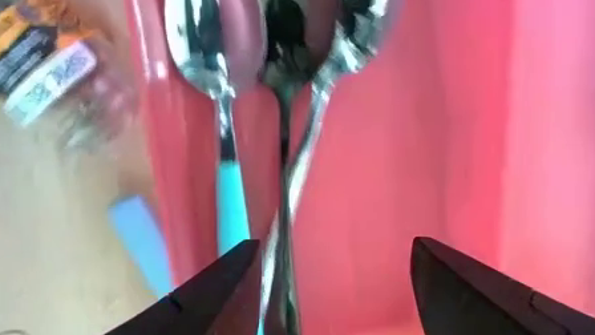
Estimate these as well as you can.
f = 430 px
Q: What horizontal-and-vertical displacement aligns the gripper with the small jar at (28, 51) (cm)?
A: 9.5 to the left, then 4.9 up
